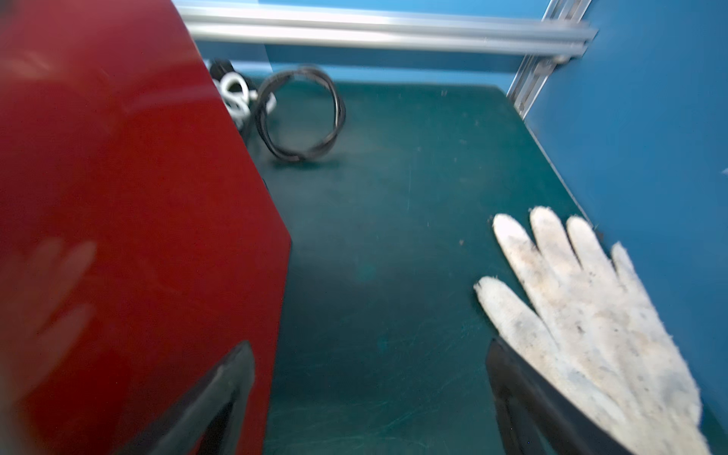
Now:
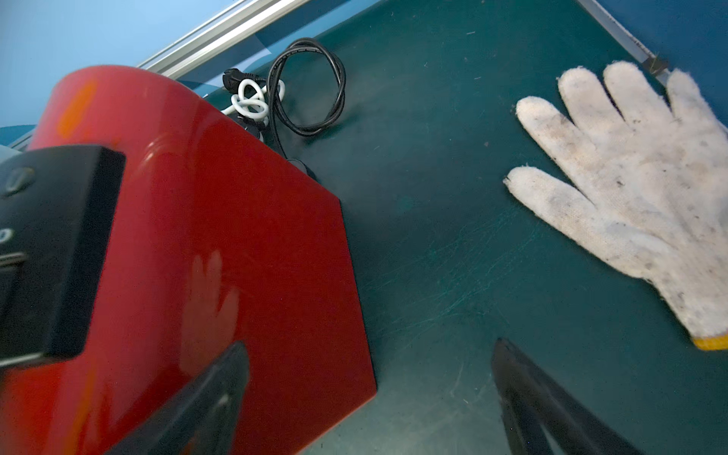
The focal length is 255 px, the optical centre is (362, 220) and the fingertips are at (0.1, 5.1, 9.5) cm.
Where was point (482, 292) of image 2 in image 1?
[430, 415]
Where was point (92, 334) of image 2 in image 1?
out of view
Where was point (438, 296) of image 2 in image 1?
[376, 405]
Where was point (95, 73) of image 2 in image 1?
out of view
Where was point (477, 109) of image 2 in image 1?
[458, 206]
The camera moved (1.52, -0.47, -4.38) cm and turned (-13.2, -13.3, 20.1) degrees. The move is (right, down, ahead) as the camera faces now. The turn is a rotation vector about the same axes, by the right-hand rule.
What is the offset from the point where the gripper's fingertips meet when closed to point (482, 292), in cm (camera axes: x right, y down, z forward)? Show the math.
Match in image 1: (430, 415)
Lens distortion: small
Without the rotation = (430, 415) rotated by (13.2, 13.3, -20.1) degrees = (539, 309)
Shift in x = 539 − 482 = 57 px
Pixels from centre = 539 − 362 = 177 px
Depth = (focal length × move right − pixels from centre × move ahead) / shift = (255 × 1.52 − 177 × (-4.38)) / 57 = (387.6 − (-775.26)) / 57 = 1162.86 / 57 = 20.4 cm
Right of the camera ≈ 9.6 cm
Down from the camera ≈ 5.4 cm
From the fingertips = (right, down, depth) − fingertips = (9.6, 5.4, 20.4) − (0.1, 5.1, 9.5) = (9.5, 0.3, 10.9) cm
Would closing now pinch that exact spot? no
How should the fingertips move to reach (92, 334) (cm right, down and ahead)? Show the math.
Match in image 1: out of view, so can't triangulate
Depth by eye ≈ 7.8 cm
Right of the camera ≈ -8.2 cm
Down from the camera ≈ 3.3 cm
From the fingertips = (right, down, depth) − fingertips = (-8.2, 3.3, 7.8) − (0.1, 5.1, 9.5) = (-8.3, -1.8, -1.7) cm
Would closing now pinch that exact spot? no
